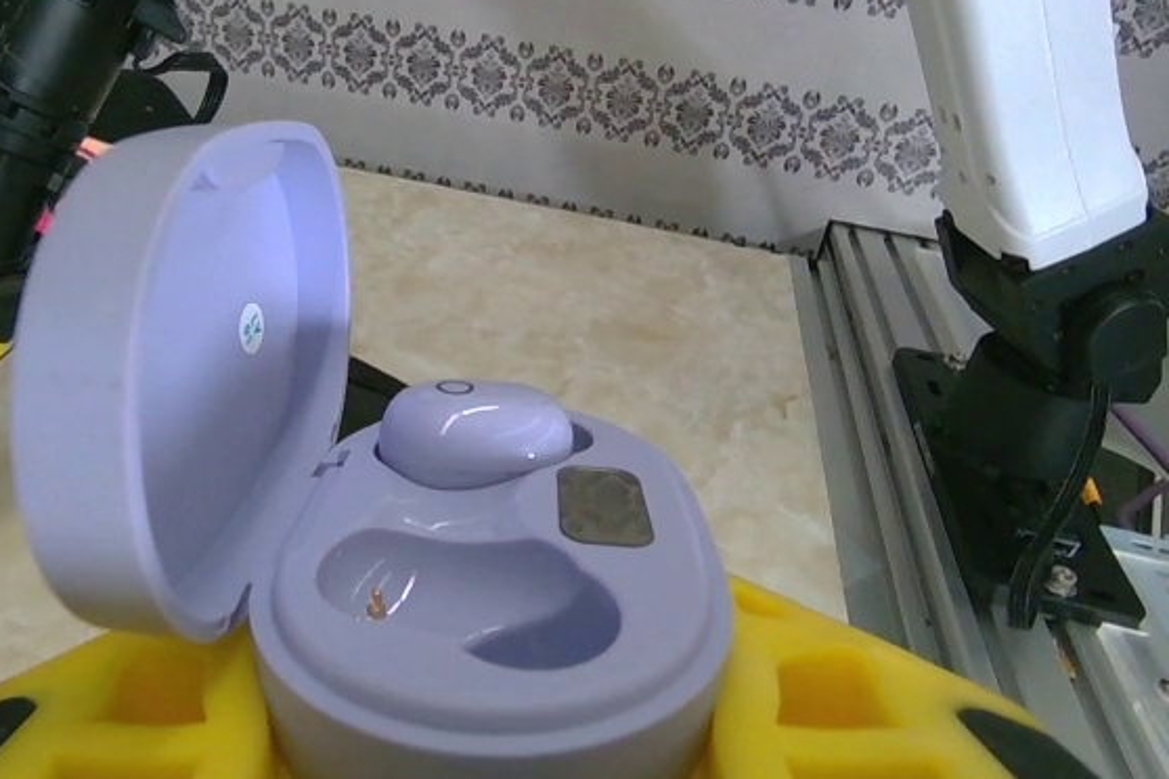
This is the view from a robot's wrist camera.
<question>If a hook dragged the lid horizontally until it reached the nearer side edge of the picture, would it move right or left?</question>
<answer>left</answer>
<question>As a shutter curtain closes across the frame starting from the right, which is hidden last, the lid or the lilac plastic earbud near (453, 434)?</question>
<answer>the lid</answer>
